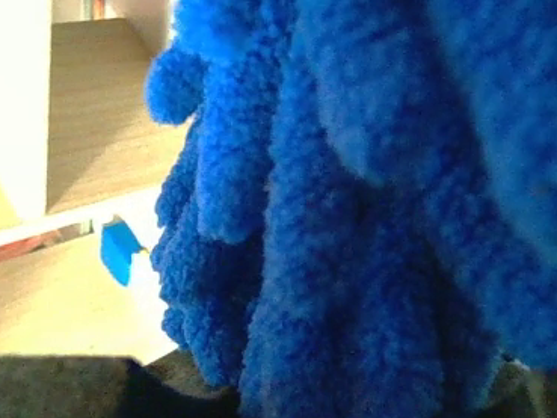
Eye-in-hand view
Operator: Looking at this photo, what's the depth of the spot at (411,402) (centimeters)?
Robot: 6.4
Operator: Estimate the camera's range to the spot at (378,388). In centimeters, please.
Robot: 6.4
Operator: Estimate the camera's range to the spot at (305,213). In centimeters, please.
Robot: 6.7
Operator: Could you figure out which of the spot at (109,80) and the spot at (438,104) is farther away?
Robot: spot at (109,80)
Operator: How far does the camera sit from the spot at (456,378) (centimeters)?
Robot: 6.8
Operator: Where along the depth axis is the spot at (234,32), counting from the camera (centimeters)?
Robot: 6.5
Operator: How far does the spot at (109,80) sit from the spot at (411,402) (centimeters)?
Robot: 36.0
